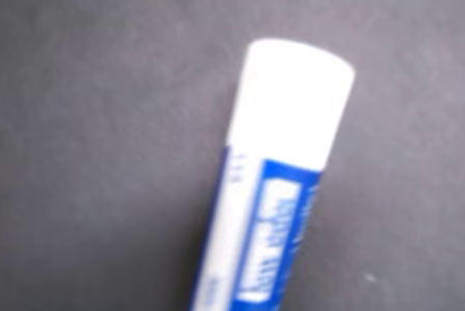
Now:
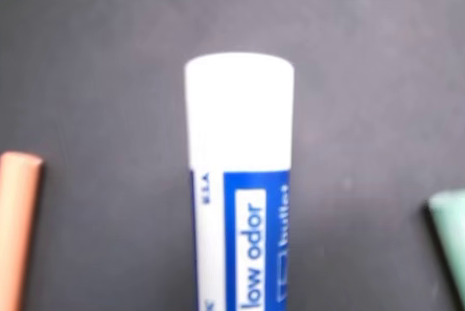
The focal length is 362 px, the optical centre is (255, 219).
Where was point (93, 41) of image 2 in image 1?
[66, 41]
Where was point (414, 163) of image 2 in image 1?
[457, 271]
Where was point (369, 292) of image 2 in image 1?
out of view
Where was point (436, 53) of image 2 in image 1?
out of view
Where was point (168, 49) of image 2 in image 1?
[166, 71]
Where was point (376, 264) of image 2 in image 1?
out of view
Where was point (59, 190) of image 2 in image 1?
out of view
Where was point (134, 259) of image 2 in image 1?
out of view
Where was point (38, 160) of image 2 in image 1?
out of view
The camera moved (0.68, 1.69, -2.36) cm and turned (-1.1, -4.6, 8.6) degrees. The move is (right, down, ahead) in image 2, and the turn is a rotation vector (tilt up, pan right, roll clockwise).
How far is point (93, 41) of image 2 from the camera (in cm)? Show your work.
In image 1: (66, 41)
Lens distortion: small
Corrected for the turn = (66, 41) rotated by (1.1, 4.6, -8.6) degrees = (76, 67)
Disparity in y = 67 - 41 = 26 px
Pixels from centre = 67 - 219 = -152 px
Depth = (focal length * move down - pixels from centre * move ahead) / disparity = (362 * 1.69 - (-152) * (-2.36)) / 26 = (611.78 - 358.72) / 26 = 253.06 / 26 = 9.7 cm
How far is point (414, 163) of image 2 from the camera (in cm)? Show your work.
In image 1: (457, 271)
Lens distortion: small
Corrected for the turn = (457, 271) rotated by (1.1, 4.6, -8.6) degrees = (502, 232)
Disparity in x = 502 - 414 = 88 px
Pixels from centre = 502 - 255 = 247 px
Depth = (focal length * move right - pixels from centre * move ahead) / disparity = (362 * 0.68 - 247 * (-2.36)) / 88 = (246.16 - (-582.92)) / 88 = 829.08 / 88 = 9.4 cm
